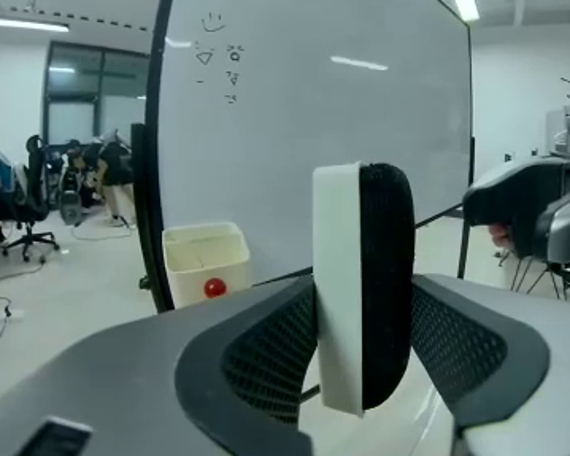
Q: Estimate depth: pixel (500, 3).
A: Roughly 1155 mm.
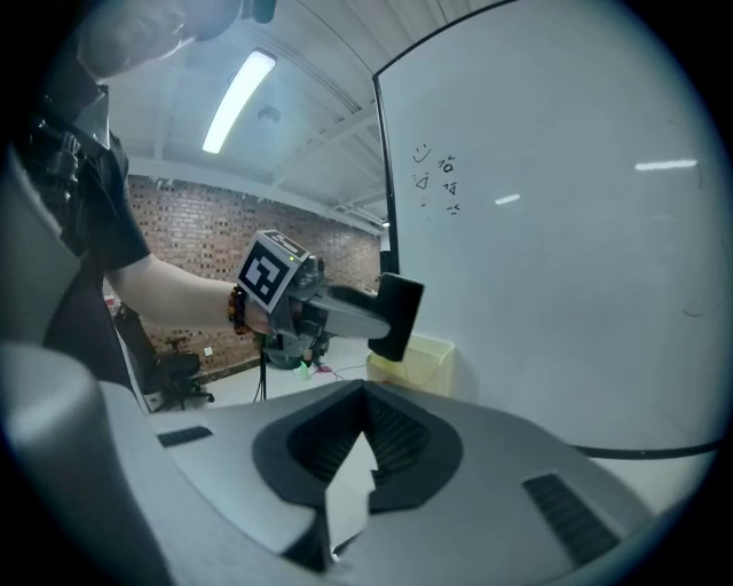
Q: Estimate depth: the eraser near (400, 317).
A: Roughly 193 mm.
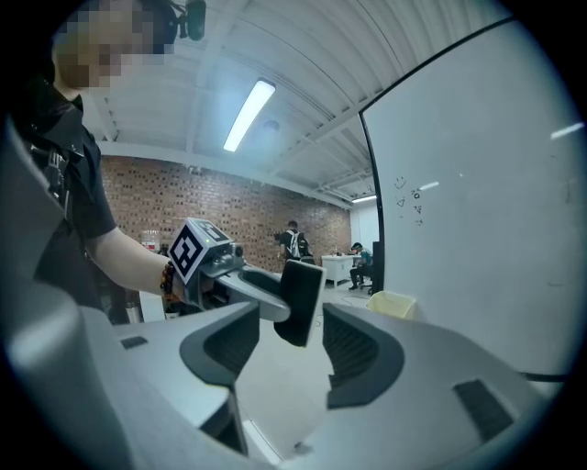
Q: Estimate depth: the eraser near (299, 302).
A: Roughly 150 mm.
